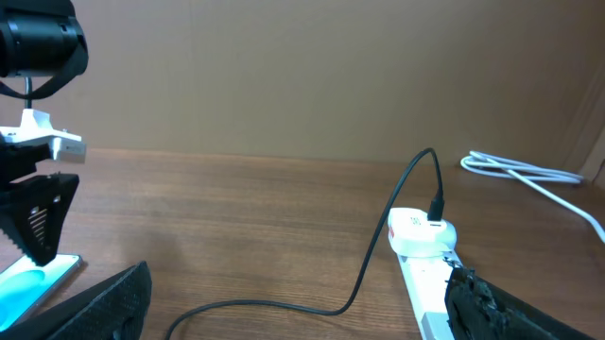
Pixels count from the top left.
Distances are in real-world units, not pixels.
> How far off is point (60, 177) from point (70, 289)? Roughly is fine.
Approx. 14 centimetres
> Length of the straight line joining point (343, 210) and point (49, 289)? Roughly is fine.
Approx. 36 centimetres
> Please compare point (427, 310) and point (375, 46) and say which is nearer to the camera.
Point (427, 310)
